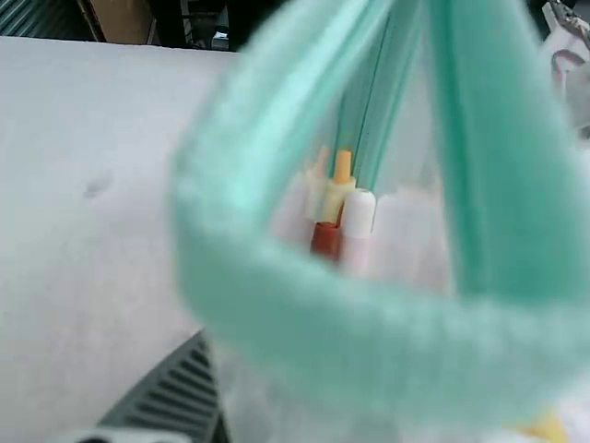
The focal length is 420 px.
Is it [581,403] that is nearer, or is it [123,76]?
[581,403]

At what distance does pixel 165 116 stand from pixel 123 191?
0.098 m

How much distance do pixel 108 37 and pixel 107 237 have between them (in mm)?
895

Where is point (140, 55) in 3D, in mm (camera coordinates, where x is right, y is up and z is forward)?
(-166, 178, 449)

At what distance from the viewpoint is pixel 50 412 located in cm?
22.1

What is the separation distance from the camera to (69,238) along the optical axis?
293 millimetres

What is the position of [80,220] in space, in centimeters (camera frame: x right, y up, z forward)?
(-15.6, 0.1, 30.4)

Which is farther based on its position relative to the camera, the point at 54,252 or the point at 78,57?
the point at 78,57

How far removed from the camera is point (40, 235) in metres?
0.292

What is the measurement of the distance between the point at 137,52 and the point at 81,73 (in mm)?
66

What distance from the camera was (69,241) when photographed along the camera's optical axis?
29.1 cm

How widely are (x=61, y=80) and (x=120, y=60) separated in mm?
63

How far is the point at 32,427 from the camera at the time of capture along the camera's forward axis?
0.215 metres

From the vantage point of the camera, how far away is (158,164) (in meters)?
0.347

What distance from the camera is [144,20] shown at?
1261 millimetres

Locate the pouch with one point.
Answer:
(277,323)

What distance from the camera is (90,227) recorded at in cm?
30.0

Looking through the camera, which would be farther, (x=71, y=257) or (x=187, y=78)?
(x=187, y=78)
